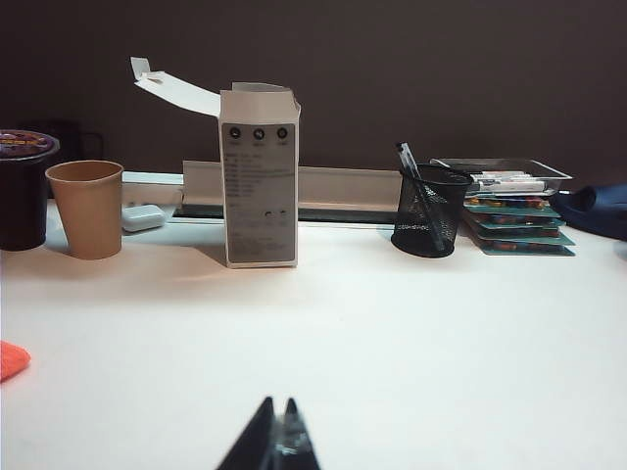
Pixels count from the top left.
What's the depth to the surface at <334, 128> in centimeters?
70.0 cm, roughly.

Of the surface at <100, 384> and the surface at <491, 266>, which is a longer way from the camera?
The surface at <491, 266> is deeper.

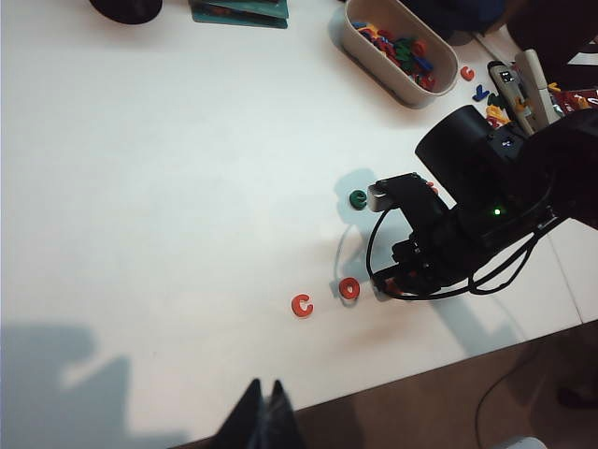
What's the depth to the surface at <322, 51> in centimeters?
60.3 cm, roughly.

Of the surface at <312, 150> and the surface at <165, 229>, which is a longer way from the camera?
The surface at <312, 150> is deeper.

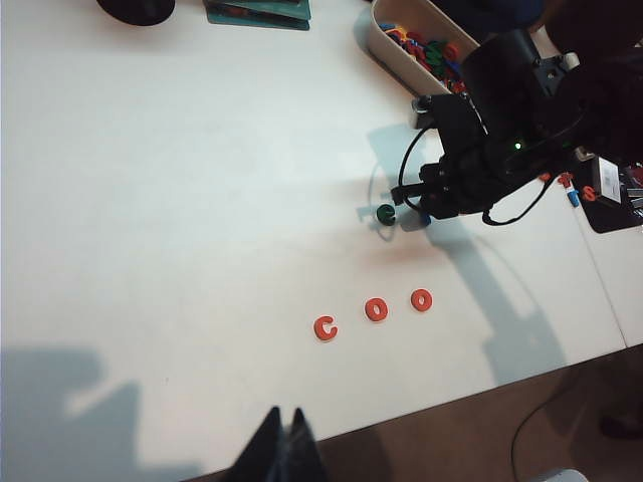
What's the depth to the surface at <150, 290> in centimeters?
41.6 cm, roughly.

Of the surface at <254, 339> and the surface at <356, 460>, which is a longer way from the camera?
The surface at <356, 460> is deeper.

